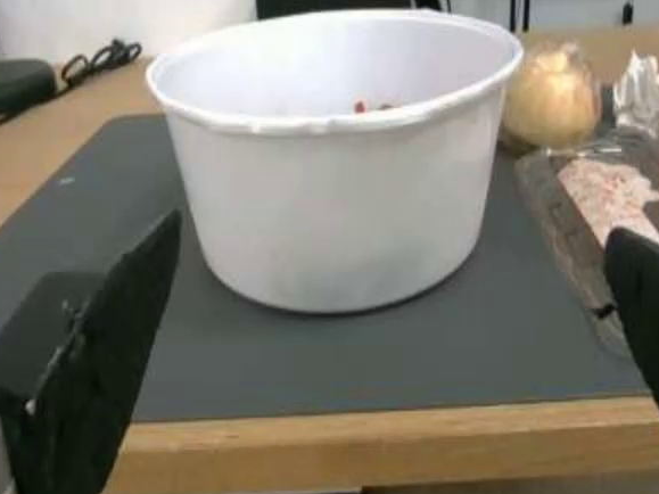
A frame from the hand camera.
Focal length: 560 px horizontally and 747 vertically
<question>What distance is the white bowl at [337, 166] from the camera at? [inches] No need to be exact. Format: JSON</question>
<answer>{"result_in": 10}</answer>
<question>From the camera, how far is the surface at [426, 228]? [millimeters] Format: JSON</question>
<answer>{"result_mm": 285}</answer>
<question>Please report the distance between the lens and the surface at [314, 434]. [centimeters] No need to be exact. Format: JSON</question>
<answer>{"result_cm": 25}</answer>
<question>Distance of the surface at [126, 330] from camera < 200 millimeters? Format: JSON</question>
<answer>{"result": true}</answer>
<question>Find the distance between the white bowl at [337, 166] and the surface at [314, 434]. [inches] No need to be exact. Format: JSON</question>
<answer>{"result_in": 4}</answer>
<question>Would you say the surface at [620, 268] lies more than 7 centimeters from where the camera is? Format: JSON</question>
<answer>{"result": true}</answer>
